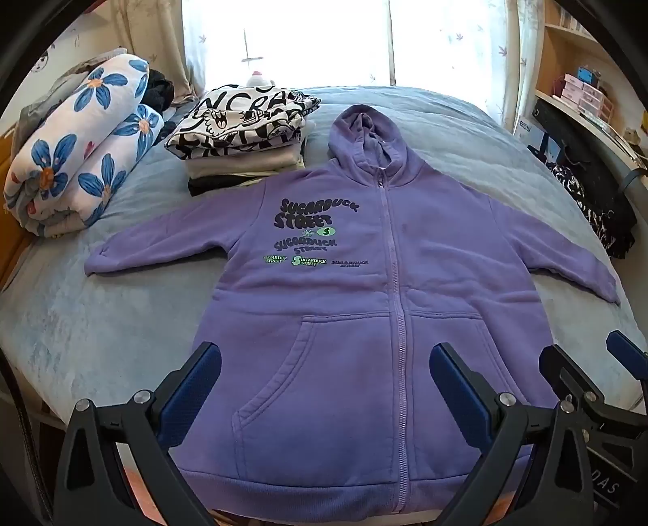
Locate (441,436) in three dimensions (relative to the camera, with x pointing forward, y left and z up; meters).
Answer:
(0.182, -0.113, -0.154)

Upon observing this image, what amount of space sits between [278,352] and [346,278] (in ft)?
0.430

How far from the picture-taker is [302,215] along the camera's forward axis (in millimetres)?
413

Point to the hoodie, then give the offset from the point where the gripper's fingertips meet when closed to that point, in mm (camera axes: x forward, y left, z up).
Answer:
[364,283], offset (193, -55, 24)

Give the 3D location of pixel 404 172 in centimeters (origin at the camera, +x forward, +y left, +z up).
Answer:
(47.2, -17.1, 21.4)

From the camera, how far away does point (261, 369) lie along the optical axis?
0.250 meters

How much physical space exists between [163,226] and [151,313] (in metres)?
0.210

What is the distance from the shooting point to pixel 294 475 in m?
0.169

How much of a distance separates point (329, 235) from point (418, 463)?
0.325 meters

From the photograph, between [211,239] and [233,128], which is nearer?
[211,239]

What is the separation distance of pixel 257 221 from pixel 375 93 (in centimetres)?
93.8

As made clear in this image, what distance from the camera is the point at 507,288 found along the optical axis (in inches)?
11.95

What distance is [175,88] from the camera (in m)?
0.907

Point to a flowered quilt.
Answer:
[77,149]

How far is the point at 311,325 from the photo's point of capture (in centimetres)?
28.3

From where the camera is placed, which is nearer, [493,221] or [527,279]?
[527,279]

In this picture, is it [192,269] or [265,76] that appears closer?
[192,269]

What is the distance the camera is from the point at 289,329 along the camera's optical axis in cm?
28.1

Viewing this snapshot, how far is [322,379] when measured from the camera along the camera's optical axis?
241 millimetres
